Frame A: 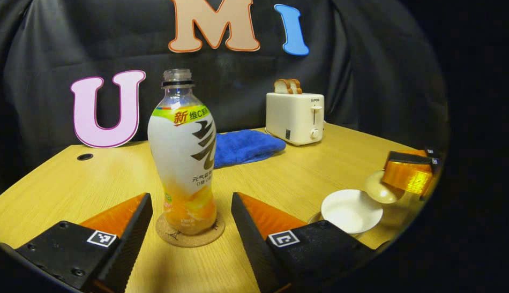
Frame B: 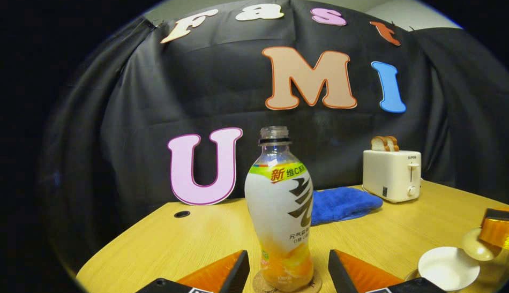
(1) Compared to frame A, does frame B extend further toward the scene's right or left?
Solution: Left
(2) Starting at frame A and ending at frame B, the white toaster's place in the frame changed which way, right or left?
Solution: Right
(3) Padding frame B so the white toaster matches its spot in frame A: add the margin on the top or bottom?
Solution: Bottom
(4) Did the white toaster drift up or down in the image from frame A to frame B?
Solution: Down
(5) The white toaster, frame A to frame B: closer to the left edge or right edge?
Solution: Right edge
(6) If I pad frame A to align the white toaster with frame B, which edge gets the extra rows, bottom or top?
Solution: Top
